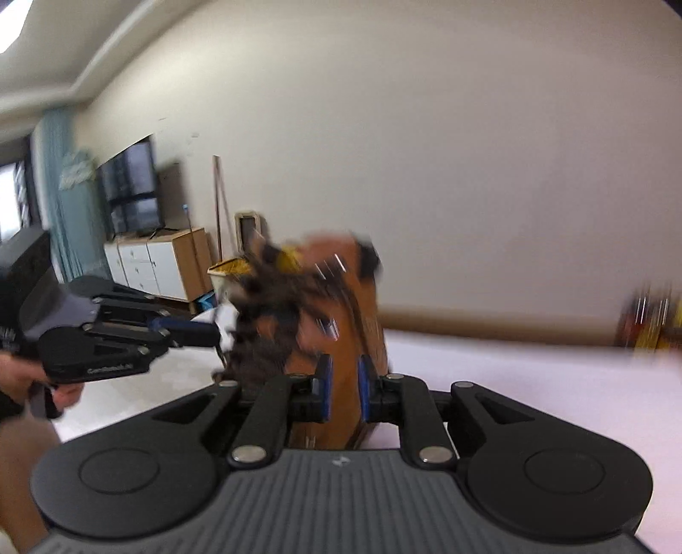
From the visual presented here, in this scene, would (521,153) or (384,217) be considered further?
(384,217)

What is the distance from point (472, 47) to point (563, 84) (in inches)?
19.52

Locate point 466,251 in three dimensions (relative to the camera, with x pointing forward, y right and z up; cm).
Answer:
(158.3, 64.8, 22.5)

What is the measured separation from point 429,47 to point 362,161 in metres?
0.773

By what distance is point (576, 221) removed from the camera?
48.68 inches

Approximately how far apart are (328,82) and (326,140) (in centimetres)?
36.8

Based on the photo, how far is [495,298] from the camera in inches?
62.72

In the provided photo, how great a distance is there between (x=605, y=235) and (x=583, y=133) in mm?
520

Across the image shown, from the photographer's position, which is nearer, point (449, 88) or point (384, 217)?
point (449, 88)

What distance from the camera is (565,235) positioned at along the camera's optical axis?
1287 mm

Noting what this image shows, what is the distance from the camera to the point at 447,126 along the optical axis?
4.566 feet

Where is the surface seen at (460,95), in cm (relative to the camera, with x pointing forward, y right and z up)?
(129.6, 58.3, 100.2)

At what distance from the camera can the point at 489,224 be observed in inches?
58.04

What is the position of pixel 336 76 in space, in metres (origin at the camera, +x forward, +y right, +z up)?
(1.525, -0.047, 1.257)

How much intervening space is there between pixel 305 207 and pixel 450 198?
90.1 cm

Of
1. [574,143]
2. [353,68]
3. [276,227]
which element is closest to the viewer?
[574,143]

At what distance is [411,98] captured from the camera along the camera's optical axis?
141.1 cm

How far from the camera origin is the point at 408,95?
141.2cm

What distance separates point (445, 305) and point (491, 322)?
28.6cm

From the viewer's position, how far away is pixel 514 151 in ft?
4.198

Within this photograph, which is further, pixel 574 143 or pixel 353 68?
pixel 353 68

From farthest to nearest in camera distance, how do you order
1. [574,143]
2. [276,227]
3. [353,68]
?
1. [276,227]
2. [353,68]
3. [574,143]

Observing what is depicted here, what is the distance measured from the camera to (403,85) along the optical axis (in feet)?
4.590
